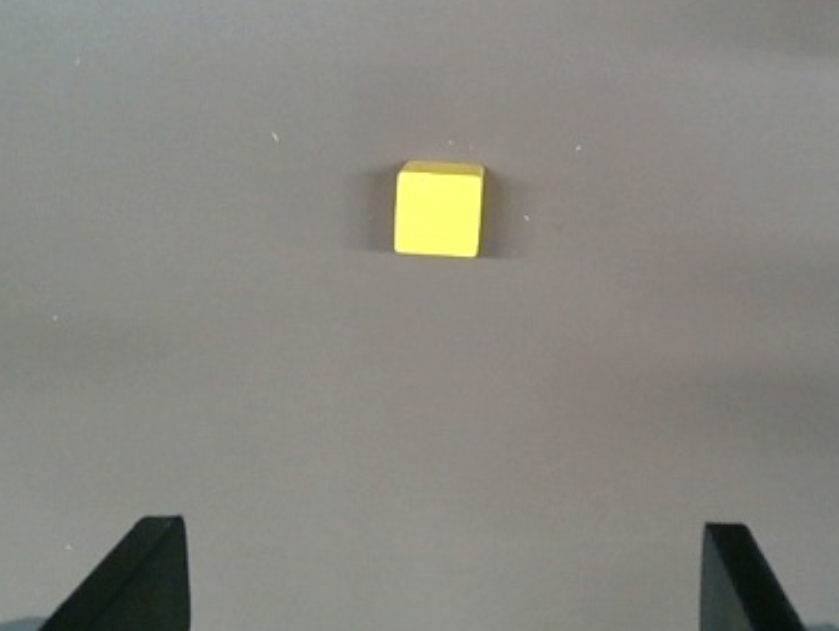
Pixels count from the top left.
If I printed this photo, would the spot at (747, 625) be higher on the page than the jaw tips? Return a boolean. false
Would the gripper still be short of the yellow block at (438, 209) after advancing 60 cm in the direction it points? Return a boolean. false
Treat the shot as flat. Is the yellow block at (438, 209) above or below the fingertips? above
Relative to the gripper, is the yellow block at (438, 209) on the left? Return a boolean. true
